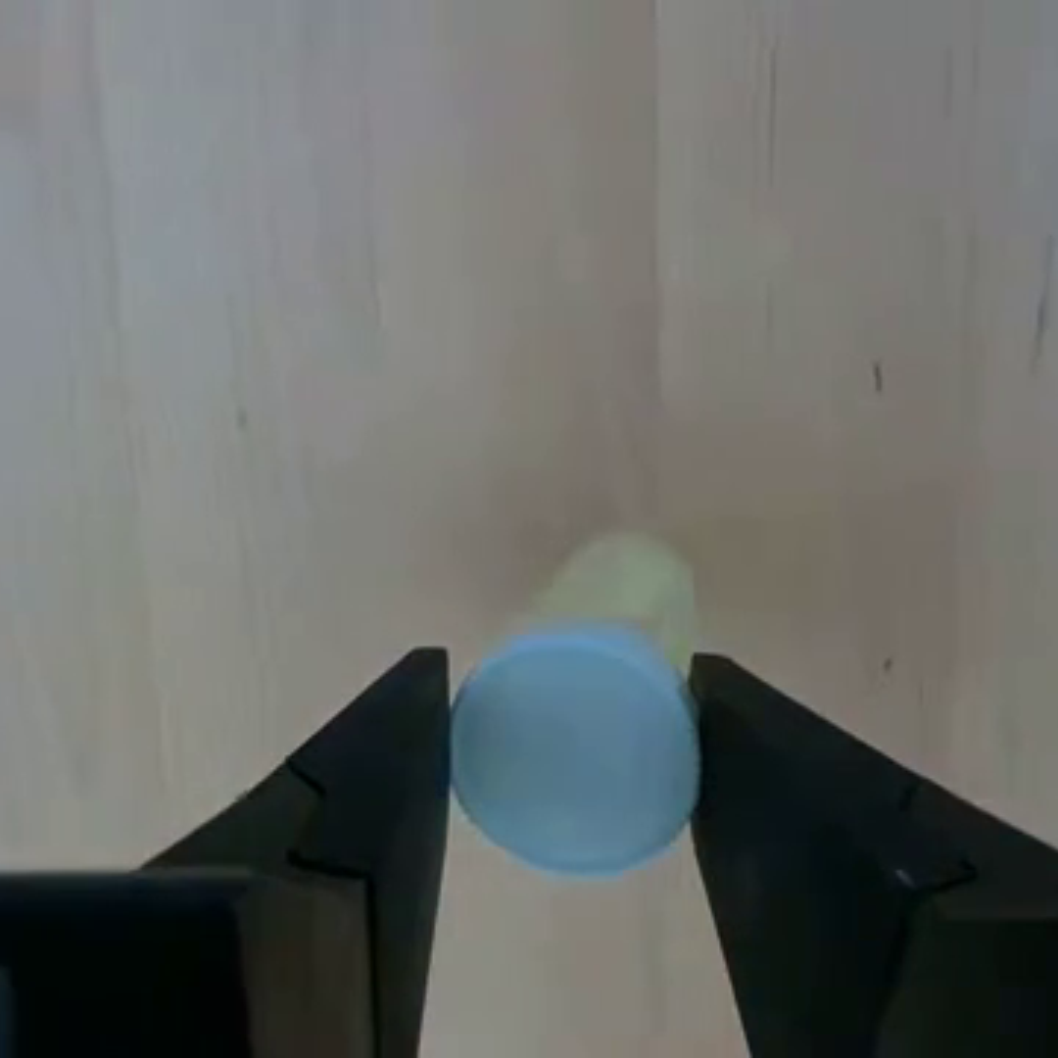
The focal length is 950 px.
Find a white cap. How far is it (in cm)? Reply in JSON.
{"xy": [571, 724], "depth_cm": 9.5}
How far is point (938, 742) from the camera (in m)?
0.16
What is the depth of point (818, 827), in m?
0.07
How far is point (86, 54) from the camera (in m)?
0.16
